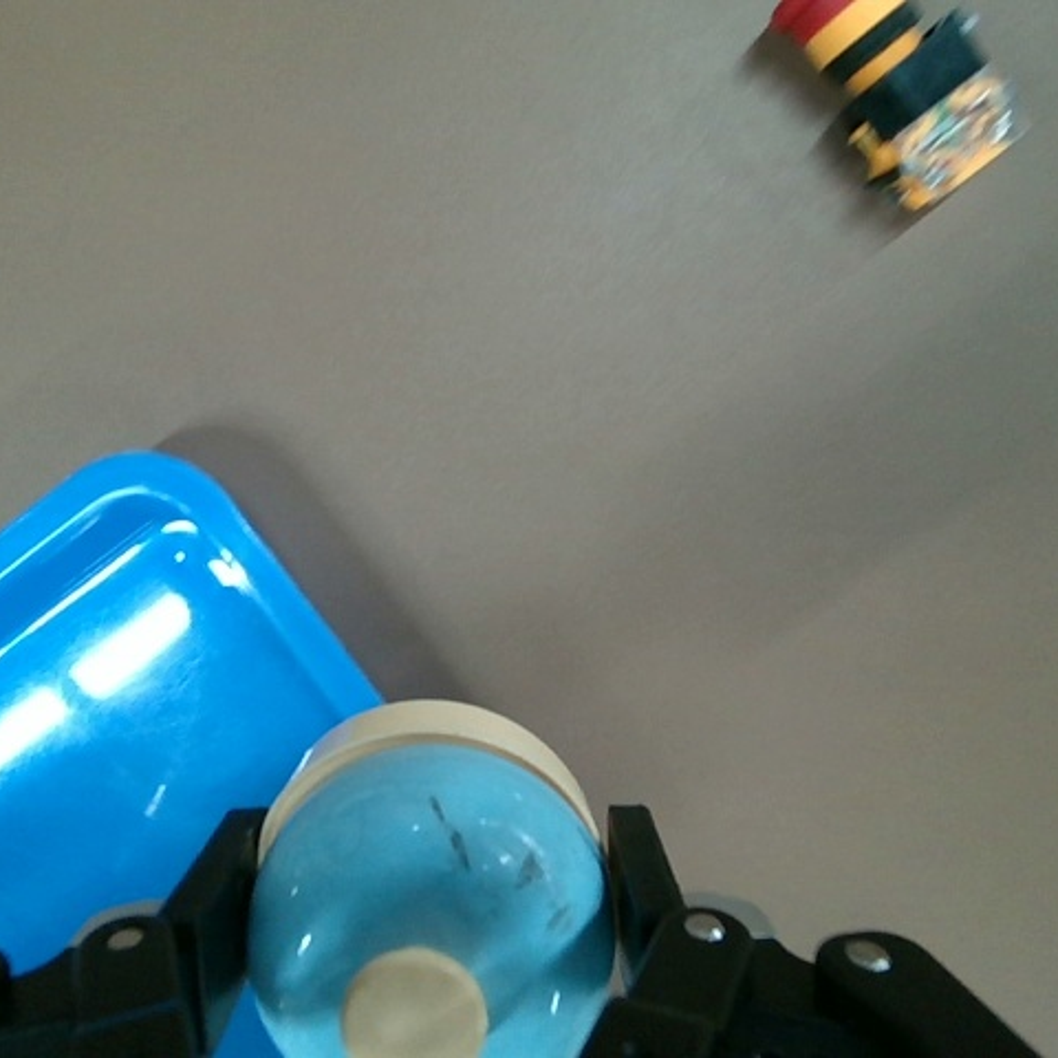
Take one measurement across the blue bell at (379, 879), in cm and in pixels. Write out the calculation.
Actual size ≈ 5.4 cm
Edge pixels: (256, 879), (605, 879)
Size in pixels = 605 - 256 = 349 px
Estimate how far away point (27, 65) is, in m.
0.286
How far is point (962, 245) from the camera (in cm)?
28.0
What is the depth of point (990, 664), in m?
0.297
